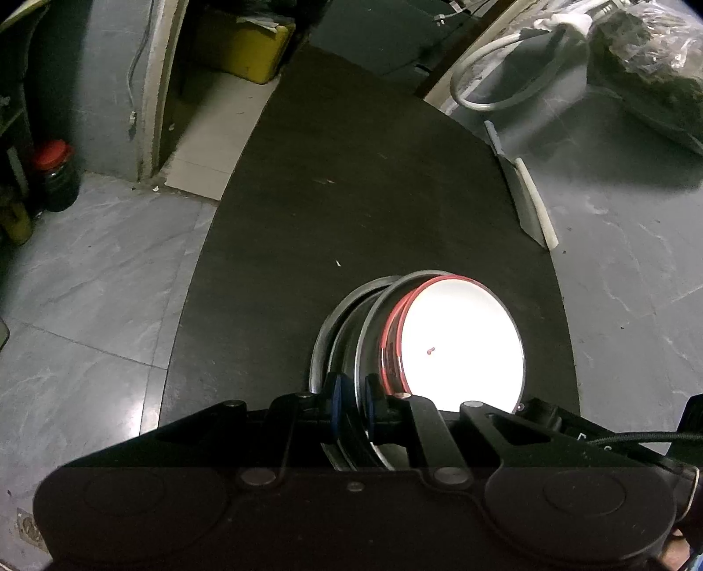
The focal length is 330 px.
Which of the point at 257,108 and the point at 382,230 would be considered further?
the point at 257,108

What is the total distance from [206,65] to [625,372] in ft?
6.342

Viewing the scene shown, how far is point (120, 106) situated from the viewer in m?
0.640

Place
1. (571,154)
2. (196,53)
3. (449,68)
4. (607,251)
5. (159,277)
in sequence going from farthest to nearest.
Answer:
(196,53) → (159,277) → (449,68) → (571,154) → (607,251)

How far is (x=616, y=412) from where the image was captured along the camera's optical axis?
12.30 inches

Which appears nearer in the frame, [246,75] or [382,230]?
[382,230]

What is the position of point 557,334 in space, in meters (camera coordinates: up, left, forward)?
(-0.048, -0.282, 0.393)

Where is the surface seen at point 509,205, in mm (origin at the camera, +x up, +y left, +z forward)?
(149, -244, 463)

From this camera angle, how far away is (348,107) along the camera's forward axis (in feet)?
1.161

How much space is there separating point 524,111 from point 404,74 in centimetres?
51.2

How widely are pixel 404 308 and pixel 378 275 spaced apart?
0.130 metres

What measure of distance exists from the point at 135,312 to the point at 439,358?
0.934 meters

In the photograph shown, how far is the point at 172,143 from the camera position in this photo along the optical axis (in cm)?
100.4

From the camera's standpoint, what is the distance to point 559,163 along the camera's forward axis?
49.2cm

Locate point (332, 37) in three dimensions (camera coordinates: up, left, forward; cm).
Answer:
(85.2, 7.3, 81.4)

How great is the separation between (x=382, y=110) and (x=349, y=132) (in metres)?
0.099

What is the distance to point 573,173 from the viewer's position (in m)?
0.459

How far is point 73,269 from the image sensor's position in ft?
2.362

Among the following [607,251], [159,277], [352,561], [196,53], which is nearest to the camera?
[352,561]

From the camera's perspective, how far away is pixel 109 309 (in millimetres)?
753

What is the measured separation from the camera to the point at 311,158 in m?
0.285

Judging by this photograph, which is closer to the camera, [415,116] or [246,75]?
[415,116]

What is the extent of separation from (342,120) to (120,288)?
2.734 feet
